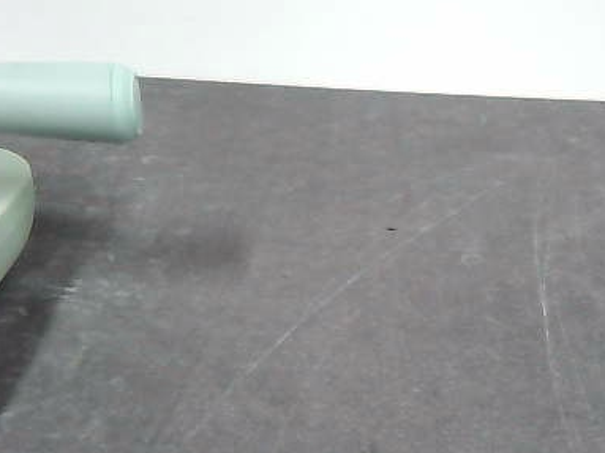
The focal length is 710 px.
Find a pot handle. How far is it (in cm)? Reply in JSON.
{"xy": [35, 100], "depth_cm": 27.9}
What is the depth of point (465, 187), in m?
0.518
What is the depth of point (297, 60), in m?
0.676
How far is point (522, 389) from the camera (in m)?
0.329
